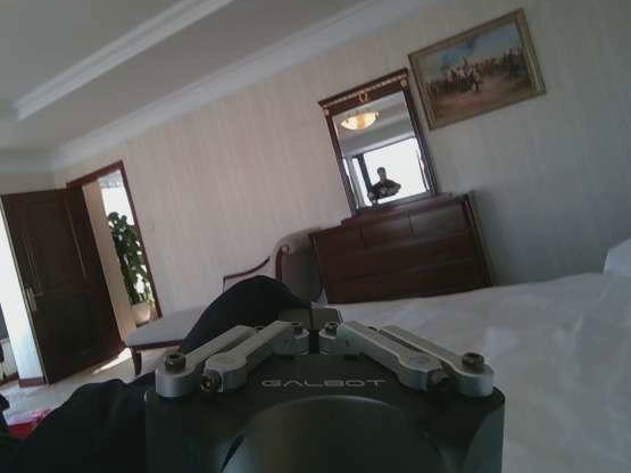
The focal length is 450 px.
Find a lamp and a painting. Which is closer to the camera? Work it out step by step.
Lamp: pixel (357, 122), depth ≈ 352.6 cm
Painting: pixel (479, 71), depth ≈ 314.1 cm
Compare the depths: 314.1 < 352.6
Closer: painting
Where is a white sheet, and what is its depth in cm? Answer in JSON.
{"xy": [567, 343], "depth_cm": 84.3}
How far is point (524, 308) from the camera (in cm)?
115.4
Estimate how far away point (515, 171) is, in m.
3.107
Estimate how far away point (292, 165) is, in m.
3.853
